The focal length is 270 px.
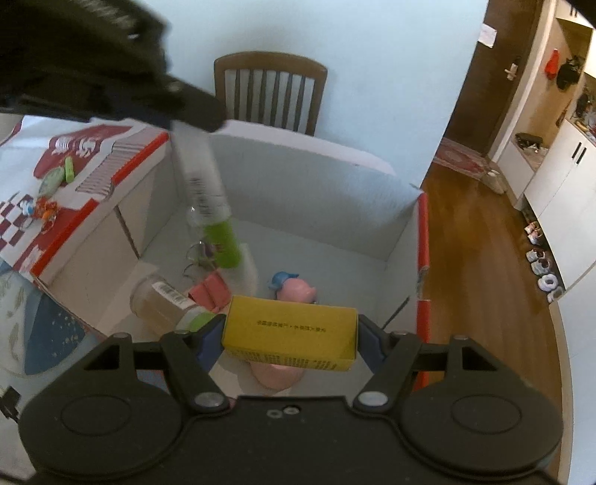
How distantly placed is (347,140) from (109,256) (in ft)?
3.686

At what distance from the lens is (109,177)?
369 mm

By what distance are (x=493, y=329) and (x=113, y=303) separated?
1.548 m

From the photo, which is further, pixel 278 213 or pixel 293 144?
pixel 293 144

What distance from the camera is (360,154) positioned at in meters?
0.465

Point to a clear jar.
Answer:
[164, 302]

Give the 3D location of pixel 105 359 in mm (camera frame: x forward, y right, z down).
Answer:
(71, -60, 34)

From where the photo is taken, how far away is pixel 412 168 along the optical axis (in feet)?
3.787

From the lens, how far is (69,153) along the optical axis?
1.366 ft

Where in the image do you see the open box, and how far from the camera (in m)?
(335, 194), 0.275 m

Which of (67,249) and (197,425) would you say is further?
(67,249)

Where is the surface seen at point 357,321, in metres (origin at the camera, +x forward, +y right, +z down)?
(0.120, 0.029, 0.030)

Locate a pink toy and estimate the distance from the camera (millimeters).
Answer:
[298, 293], 242 millimeters

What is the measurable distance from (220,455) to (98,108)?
0.527 ft

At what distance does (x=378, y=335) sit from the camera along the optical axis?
0.101 m

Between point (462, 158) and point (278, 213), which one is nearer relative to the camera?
point (278, 213)

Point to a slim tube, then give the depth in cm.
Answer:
[209,209], 14.6 cm

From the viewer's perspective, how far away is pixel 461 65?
72.0cm

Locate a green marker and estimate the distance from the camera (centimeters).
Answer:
(69,170), 36.7 centimeters

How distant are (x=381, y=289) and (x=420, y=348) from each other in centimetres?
21.3

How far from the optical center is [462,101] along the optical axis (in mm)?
1950

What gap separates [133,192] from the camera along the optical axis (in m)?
0.241

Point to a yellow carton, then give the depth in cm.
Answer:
(291, 328), 11.9 cm
